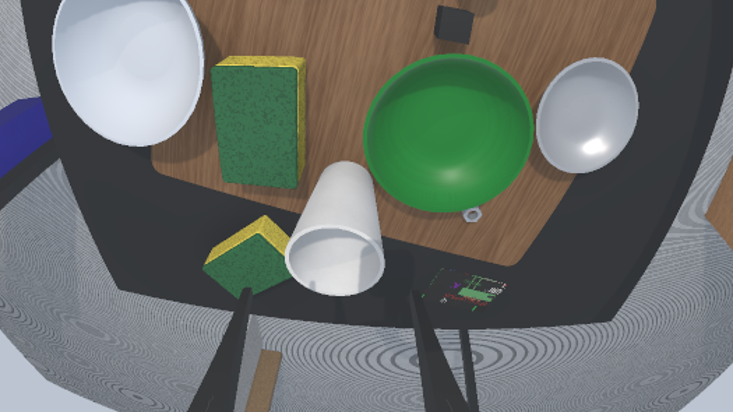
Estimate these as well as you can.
[request] Must the end effector translate rightward to align with the bowl at 448,133? Yes or no?
[reply] yes
[request] Must the end effector translate rightward to align with the block at 453,24? Yes or no?
[reply] yes
[request] Must the end effector translate rightward to align with the sponge at 260,119? Yes or no?
[reply] no
[request] Must the end effector translate rightward to align with the nut? Yes or no?
[reply] yes
[request] Must the end effector translate rightward to align with the surface at 231,38? Yes or no?
[reply] no
[request] Must the end effector translate rightward to align with the bowl at 129,53? Yes or no?
[reply] no
[request] Distance from the jaw tips to the cup along the approach axis (centimeters)? Answer in a sentence.
[reply] Along where the gripper points, the separation between its tips and the cup is 13.1 cm.
